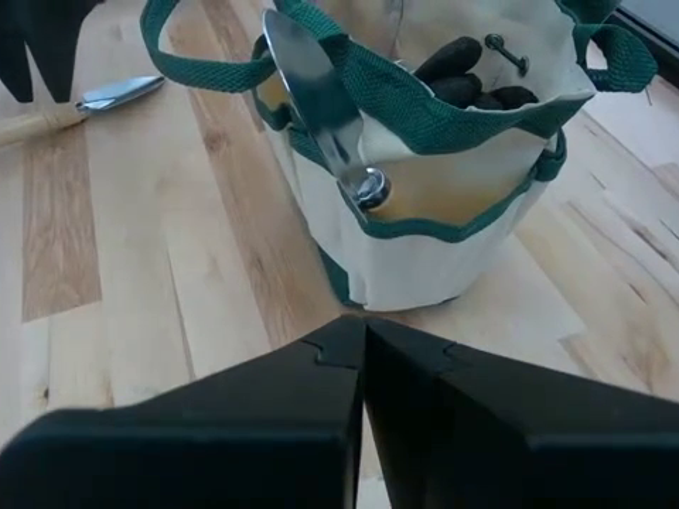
- the spot at (333, 314) depth (centimeters): 27.2
- range to the spot at (440, 474) (centimeters): 6.6
- camera-nearest of the spot at (406, 313) and the spot at (434, 78): spot at (434, 78)
- the spot at (183, 91) distance to camera (centimeters): 39.4
- the spot at (468, 341) to the spot at (333, 314) dist (centimeters): 7.9
